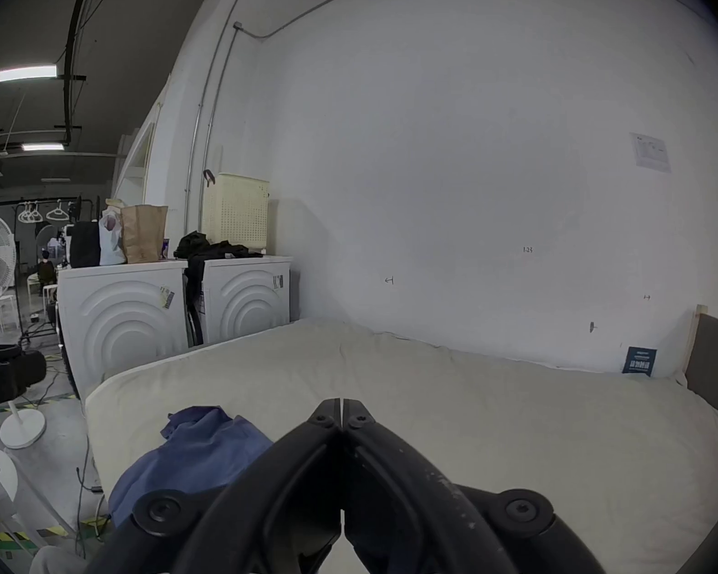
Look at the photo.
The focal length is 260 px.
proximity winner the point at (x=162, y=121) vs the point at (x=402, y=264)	The point at (x=402, y=264)
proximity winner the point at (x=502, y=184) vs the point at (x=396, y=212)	The point at (x=502, y=184)
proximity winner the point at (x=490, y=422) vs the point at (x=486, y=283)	The point at (x=490, y=422)
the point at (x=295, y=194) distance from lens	1.6 metres
